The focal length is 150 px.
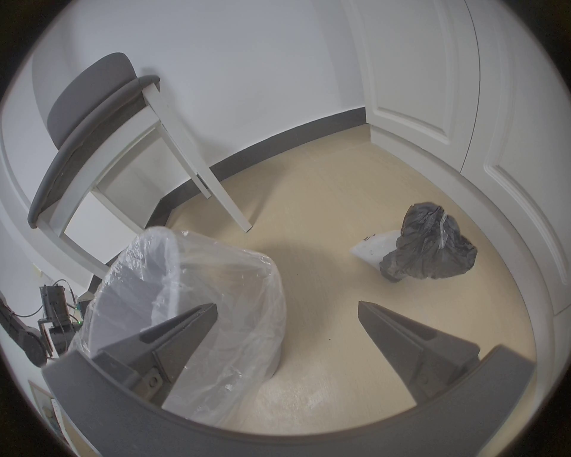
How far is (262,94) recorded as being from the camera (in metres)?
0.505

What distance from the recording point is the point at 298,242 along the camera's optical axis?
1.209 feet

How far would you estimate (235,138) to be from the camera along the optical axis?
0.616 meters

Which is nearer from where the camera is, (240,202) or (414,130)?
(414,130)

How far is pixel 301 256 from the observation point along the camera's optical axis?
13.49 inches

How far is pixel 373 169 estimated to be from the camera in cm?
43.9

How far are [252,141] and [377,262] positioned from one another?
0.691 m

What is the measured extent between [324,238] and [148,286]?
0.346 meters

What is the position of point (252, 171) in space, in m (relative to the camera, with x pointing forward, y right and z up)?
(0.687, -0.158, 0.271)

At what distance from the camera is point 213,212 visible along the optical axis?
57.8 centimetres

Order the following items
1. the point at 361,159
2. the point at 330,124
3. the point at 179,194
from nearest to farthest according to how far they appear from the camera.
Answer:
the point at 361,159 < the point at 330,124 < the point at 179,194

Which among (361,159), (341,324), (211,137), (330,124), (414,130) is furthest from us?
(330,124)

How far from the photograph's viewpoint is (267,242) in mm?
399

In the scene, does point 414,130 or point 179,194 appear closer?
point 414,130

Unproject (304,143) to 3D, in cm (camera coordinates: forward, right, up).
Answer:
(70.0, 9.4, 42.6)

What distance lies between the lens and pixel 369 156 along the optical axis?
0.486 m

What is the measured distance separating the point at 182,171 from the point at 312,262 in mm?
746

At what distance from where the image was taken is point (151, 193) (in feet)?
2.117

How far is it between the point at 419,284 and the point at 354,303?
0.427ft

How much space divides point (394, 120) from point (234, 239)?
613 millimetres

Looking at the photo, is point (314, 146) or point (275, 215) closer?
point (275, 215)

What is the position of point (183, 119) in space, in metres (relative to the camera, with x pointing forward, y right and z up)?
(0.490, -0.436, 0.466)
